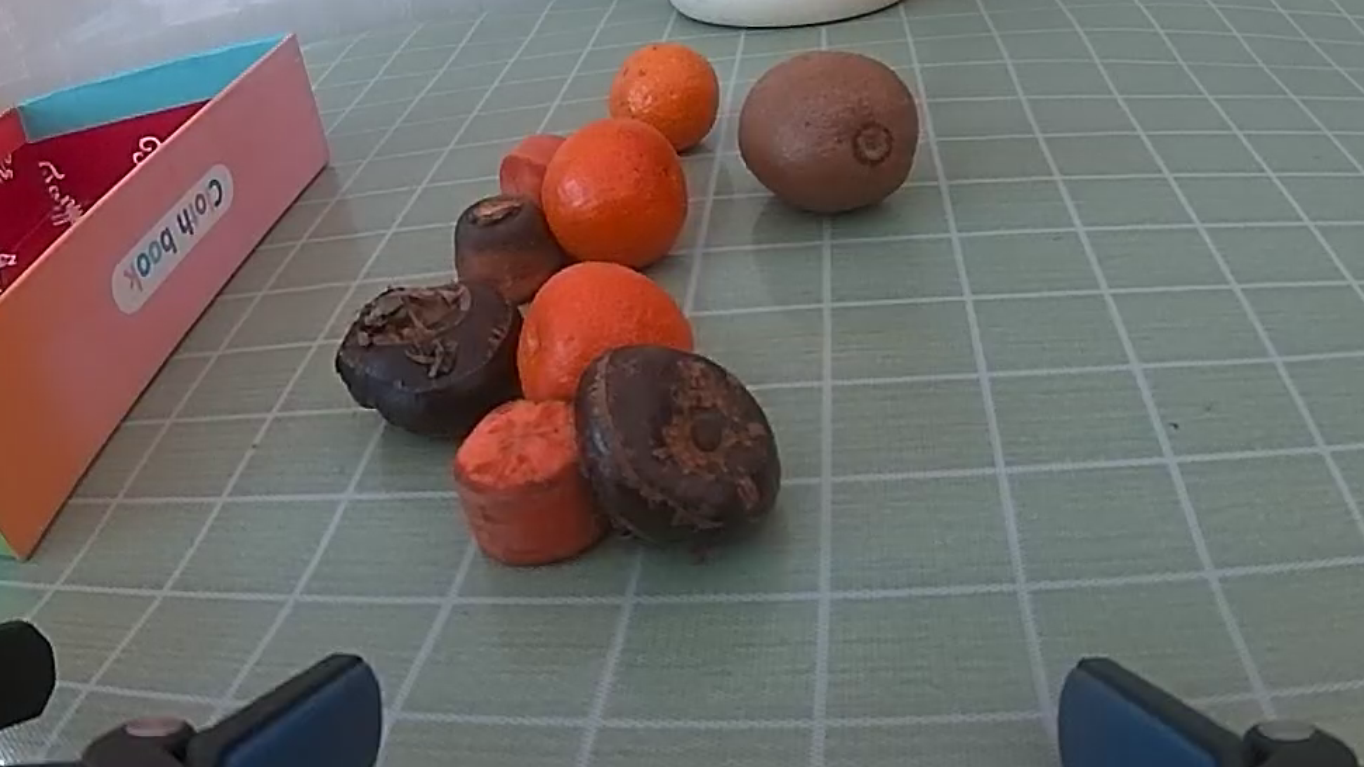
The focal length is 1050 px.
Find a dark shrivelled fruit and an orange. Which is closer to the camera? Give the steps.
Dark shrivelled fruit: at (680, 451), depth ≈ 18.5 cm
Orange: at (587, 312), depth ≈ 21.5 cm
Comparison: 18.5 < 21.5
Closer: dark shrivelled fruit
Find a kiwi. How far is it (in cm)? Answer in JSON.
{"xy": [829, 122], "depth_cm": 27.2}
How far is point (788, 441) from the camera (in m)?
0.22
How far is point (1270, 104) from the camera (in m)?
0.34
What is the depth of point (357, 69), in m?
0.49
